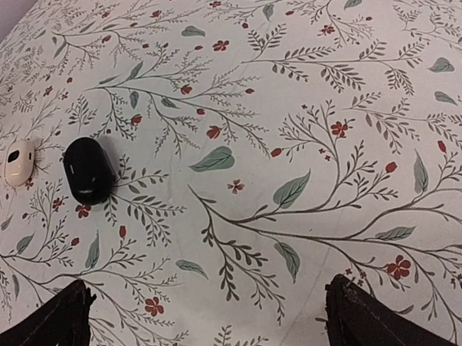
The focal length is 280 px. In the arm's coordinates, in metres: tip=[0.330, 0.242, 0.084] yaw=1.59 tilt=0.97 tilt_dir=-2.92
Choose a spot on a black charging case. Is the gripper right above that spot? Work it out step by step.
Black charging case: at (90, 172)
Where the gripper would land: (244, 293)
Error right in the image: about -0.111 m
Error up in the image: about 0.091 m
Image right, in the arm's axes = (cos(yaw), sin(yaw)) = (cos(1.59), sin(1.59)) = (-0.019, 1.000)
Image up, in the arm's axes = (-sin(yaw), cos(yaw)) = (-1.000, -0.019)
Move = error right * image right + error up * image up = -0.111 * (-0.019, 1.000) + 0.091 * (-1.000, -0.019) = (-0.089, -0.113) m
Target = tip + move = (0.330, 0.242) + (-0.089, -0.113) = (0.241, 0.129) m
Distance to move = sqrt((-0.089)^2 + (-0.113)^2) = 0.144 m
Lined up (within 0.02 m)? 0.144 >= 0.02, so no
